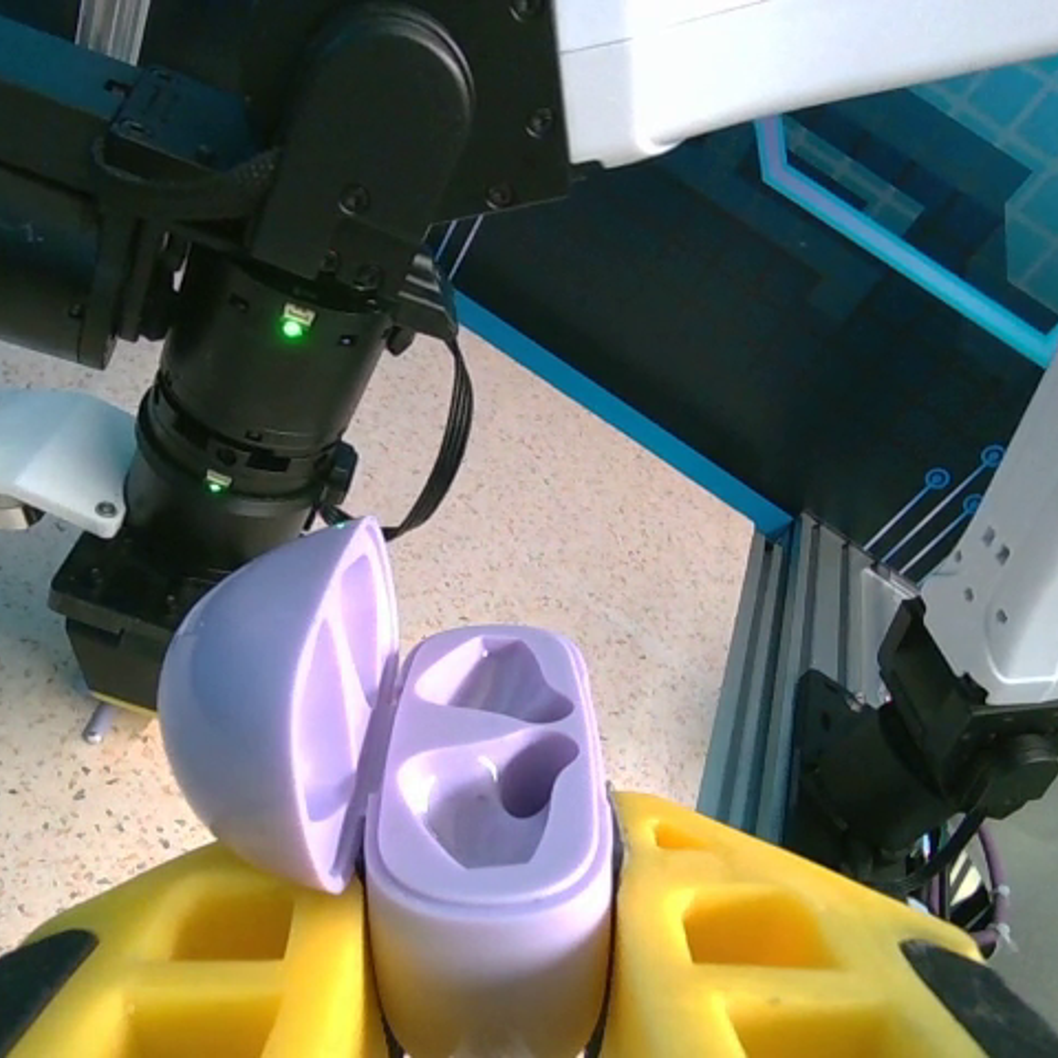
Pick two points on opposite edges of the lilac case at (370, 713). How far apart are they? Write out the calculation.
Actual size ≈ 4.5 cm
Edges: (243, 570), (605, 977)
Size in pixels = sqrt((605 - 243)^2 + (977 - 570)^2) = 545 px
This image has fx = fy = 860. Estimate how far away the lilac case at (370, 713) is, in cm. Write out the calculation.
Distance = focal length * actual size / size in pixels = 860 * 4.5 / 545 = 7.1 cm
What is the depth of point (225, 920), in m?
0.068
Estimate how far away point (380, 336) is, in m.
0.227
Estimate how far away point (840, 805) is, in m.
0.451
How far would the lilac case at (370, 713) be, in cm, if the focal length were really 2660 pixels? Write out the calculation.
Distance = focal length * actual size / size in pixels = 2660 * 4.5 / 545 = 22.0 cm
